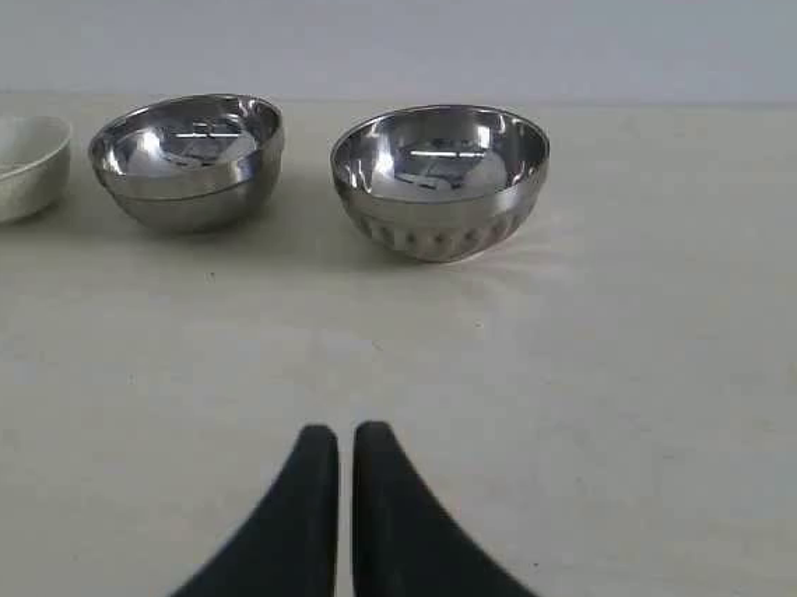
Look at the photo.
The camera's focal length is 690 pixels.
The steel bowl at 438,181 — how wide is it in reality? about 12.5cm
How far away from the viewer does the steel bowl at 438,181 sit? about 47.0cm
